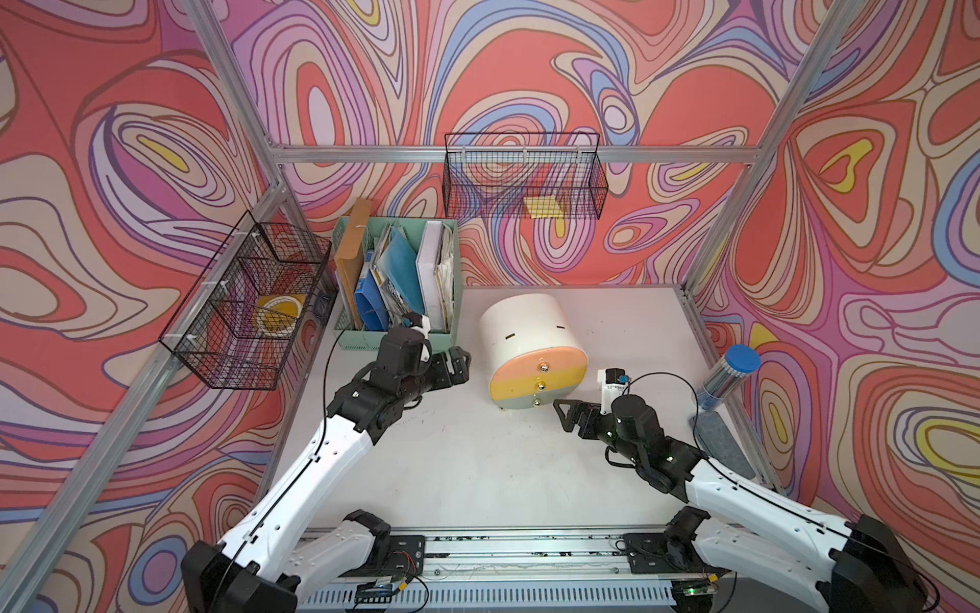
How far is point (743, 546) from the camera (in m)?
0.57
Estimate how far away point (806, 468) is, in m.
0.81
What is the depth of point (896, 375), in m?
0.62
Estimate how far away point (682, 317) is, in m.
1.16
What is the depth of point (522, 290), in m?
1.25
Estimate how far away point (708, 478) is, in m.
0.55
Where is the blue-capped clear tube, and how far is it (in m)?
(738, 362), 0.809 m
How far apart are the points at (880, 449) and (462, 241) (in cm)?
101.4
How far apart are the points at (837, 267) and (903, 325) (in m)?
0.15
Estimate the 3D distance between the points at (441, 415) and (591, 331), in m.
0.50
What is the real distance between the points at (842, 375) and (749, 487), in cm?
39.3
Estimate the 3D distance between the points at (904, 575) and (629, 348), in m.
0.71
